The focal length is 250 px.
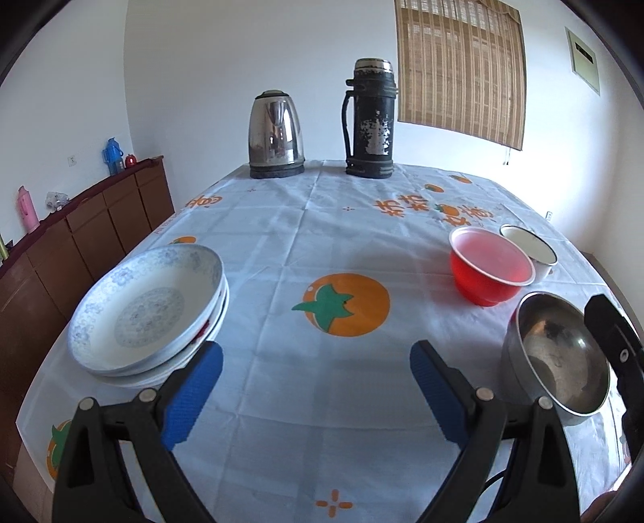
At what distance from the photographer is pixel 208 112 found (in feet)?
5.328

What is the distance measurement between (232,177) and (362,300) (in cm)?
59.7

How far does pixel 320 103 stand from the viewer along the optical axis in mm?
1517

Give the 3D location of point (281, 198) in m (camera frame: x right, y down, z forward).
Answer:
(-0.068, -0.158, 0.484)

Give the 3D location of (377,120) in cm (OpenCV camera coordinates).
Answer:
(15.4, -38.3, 50.6)

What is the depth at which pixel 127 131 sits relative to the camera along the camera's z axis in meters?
1.674

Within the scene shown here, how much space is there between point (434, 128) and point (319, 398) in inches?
80.13

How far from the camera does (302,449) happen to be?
0.134 meters

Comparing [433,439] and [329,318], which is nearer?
[433,439]

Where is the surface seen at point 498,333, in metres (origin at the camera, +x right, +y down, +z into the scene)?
(0.190, 0.061, 0.198)

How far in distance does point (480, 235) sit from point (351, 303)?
19.4cm

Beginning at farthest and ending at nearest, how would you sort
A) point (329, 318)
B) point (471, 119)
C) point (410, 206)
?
point (471, 119)
point (410, 206)
point (329, 318)

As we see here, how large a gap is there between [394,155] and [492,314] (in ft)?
5.978

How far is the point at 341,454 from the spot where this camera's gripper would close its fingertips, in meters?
0.085

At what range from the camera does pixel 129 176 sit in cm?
154.6

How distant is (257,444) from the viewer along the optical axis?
0.136 meters

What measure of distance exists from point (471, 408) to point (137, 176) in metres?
2.446

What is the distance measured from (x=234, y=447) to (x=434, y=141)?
2094mm

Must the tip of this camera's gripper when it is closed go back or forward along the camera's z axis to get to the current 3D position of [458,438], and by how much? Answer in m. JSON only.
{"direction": "back", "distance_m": 0.073}

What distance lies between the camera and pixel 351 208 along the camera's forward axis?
17.09 inches

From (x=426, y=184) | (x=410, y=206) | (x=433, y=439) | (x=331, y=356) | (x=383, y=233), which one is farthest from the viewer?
(x=426, y=184)

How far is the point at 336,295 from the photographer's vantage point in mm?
256

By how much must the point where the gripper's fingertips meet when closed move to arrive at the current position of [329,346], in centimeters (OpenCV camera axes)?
(1.2, 2.6, 7.3)

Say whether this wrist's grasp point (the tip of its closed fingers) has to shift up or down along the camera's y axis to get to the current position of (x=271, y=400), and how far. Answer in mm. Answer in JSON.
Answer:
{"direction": "down", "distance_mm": 59}

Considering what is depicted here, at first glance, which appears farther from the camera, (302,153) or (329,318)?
(302,153)

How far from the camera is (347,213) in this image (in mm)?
417
